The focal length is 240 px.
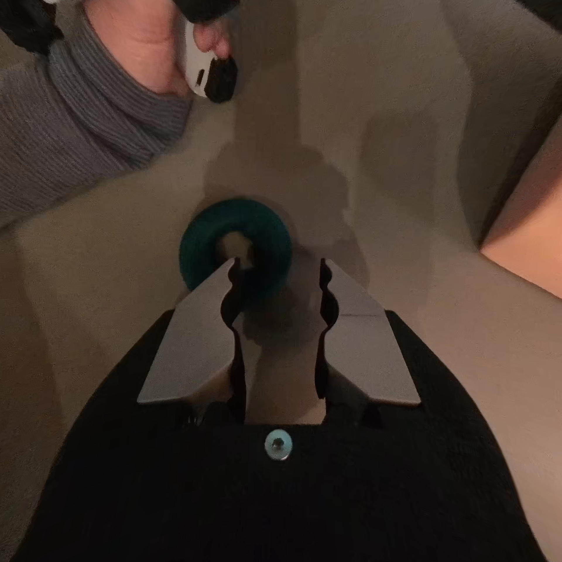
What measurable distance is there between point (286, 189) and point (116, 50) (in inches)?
4.54

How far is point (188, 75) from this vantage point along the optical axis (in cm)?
16.6

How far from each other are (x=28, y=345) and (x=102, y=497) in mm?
214

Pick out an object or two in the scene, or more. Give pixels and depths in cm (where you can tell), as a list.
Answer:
- tan box (532,237): 11.4 cm
- grey knit sleeve (76,121): 14.2 cm
- dark teal ring (270,231)
- pale table (91,304): 18.0 cm

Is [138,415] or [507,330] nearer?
[138,415]

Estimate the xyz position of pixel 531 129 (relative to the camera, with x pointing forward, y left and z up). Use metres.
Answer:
(0.156, -0.166, 0.100)

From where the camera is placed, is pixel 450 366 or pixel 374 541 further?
pixel 450 366

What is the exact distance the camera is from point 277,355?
0.518 ft

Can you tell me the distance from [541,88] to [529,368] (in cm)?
18.4

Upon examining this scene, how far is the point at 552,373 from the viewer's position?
0.136 meters

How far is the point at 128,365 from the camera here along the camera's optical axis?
72 mm

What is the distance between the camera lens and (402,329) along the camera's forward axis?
3.30 inches

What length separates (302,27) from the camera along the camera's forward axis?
189 mm

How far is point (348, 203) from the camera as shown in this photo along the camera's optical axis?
0.165 metres

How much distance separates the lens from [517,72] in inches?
6.39

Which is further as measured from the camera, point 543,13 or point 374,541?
point 543,13

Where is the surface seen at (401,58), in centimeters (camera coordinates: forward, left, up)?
(17.5, -8.9, 16.4)

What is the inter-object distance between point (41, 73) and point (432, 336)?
0.276m
